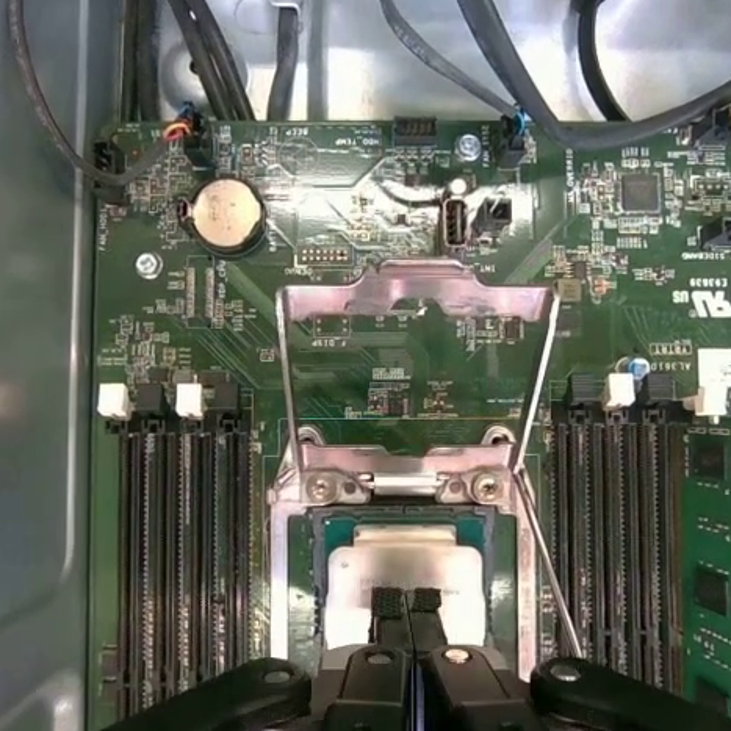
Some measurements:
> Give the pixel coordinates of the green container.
This image doesn't seem to have a green container in it.
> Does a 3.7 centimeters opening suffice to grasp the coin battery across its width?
Yes
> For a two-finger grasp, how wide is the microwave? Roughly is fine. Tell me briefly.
I can't answer that: there isn't a microwave in the photo.
